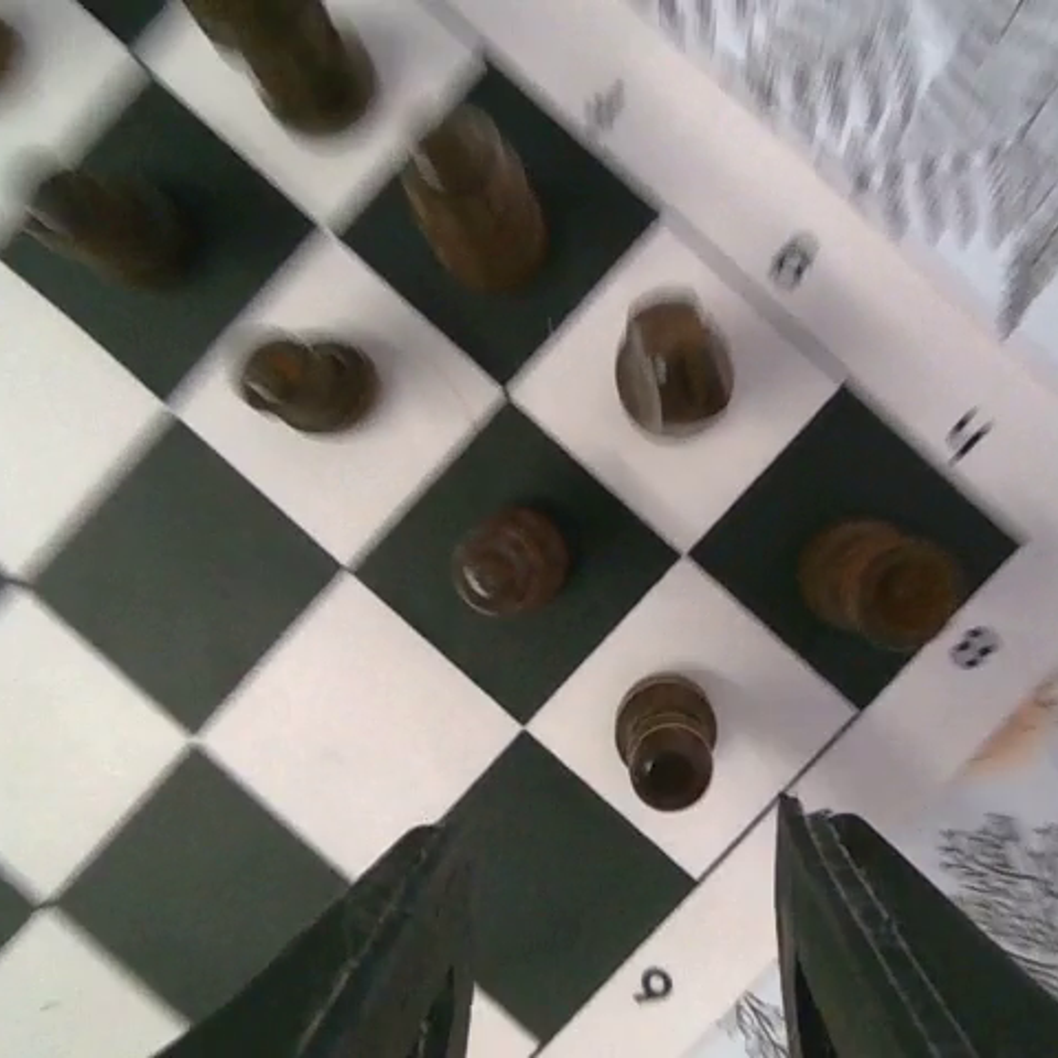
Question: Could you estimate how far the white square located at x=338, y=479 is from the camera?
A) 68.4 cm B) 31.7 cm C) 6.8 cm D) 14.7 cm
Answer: D

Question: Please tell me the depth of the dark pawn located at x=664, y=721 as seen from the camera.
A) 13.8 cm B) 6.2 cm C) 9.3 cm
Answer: A

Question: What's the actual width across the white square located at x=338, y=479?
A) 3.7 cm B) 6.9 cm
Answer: A

